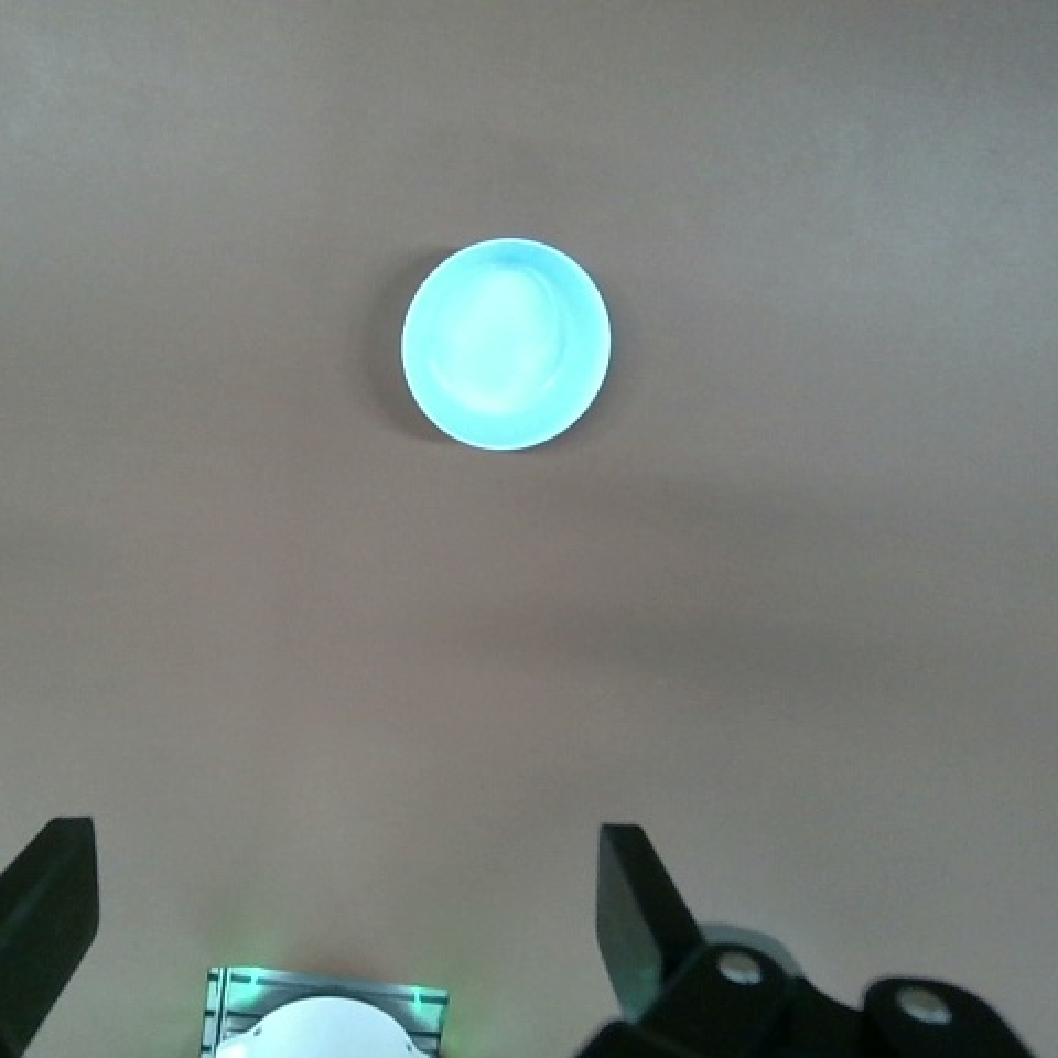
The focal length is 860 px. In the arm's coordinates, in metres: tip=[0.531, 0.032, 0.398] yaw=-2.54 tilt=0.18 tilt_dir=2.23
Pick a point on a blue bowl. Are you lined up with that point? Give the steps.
Blue bowl: at (505, 340)
Spot straight below the gripper: (380, 444)
Gap right in the picture ≈ 0.078 m
Gap up in the picture ≈ 0.064 m
Picture right, in the arm's axes = (cos(yaw), sin(yaw)) = (cos(-2.54), sin(-2.54)) = (-0.824, -0.566)
Picture up, in the arm's axes = (-sin(yaw), cos(yaw)) = (0.566, -0.824)
Move = gap right * picture right + gap up * picture up = 0.078 * (-0.824, -0.566) + 0.064 * (0.566, -0.824) = (-0.028, -0.097) m
Goal = tip + move = (0.531, 0.032) + (-0.028, -0.097) = (0.503, -0.065) m
Length of the move = sqrt((-0.028)^2 + (-0.097)^2) = 0.101 m
Lined up (within 0.02 m)? 0.101 >= 0.02, so no
